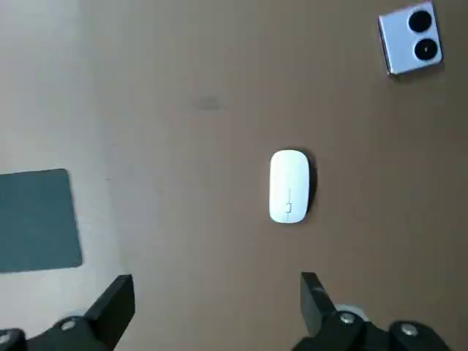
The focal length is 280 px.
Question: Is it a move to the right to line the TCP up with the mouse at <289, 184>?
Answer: Yep

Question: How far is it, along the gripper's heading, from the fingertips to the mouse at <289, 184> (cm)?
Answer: 26.6cm

